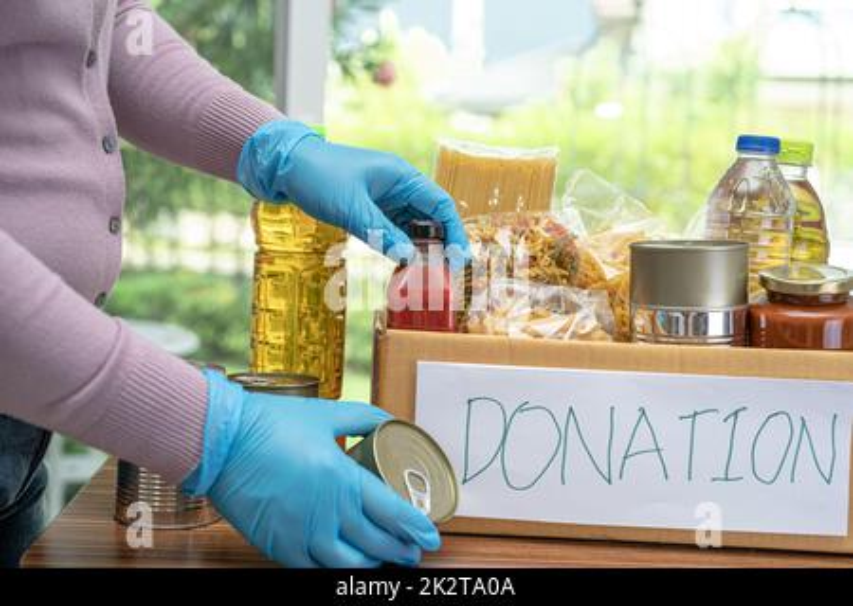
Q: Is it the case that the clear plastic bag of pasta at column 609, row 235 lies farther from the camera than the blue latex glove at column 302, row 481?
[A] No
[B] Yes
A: B
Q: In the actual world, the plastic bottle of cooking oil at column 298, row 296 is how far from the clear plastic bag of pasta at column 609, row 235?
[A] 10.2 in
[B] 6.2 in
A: A
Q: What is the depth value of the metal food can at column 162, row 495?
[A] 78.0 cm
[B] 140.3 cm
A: B
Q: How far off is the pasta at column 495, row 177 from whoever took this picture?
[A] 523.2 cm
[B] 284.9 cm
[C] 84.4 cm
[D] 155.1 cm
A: D
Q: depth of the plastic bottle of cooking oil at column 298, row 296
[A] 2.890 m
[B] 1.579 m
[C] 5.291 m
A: B
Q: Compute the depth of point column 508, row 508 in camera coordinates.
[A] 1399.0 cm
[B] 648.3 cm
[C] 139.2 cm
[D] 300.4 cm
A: C
